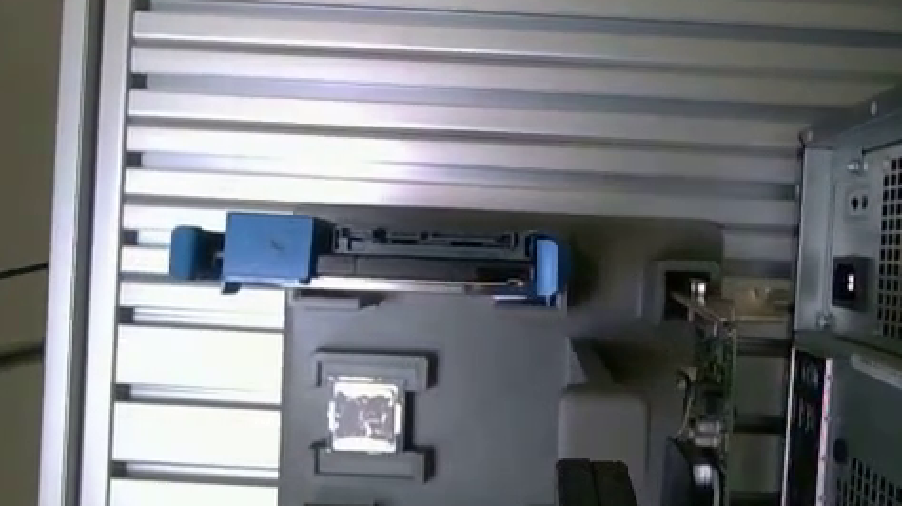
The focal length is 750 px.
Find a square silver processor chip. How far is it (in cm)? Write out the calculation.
Location: (370, 406)
Endpoints: (328, 414), (402, 414)
Size in pixels = 402 − 328 = 74 px
Real size ≈ 3.6 cm
Depth = focal length × real size ÷ size in pixels = 750 × 3.6 ÷ 74 = 36.5 cm
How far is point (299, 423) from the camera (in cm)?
37.0
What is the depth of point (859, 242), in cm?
33.3
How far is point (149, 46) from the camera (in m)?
0.379
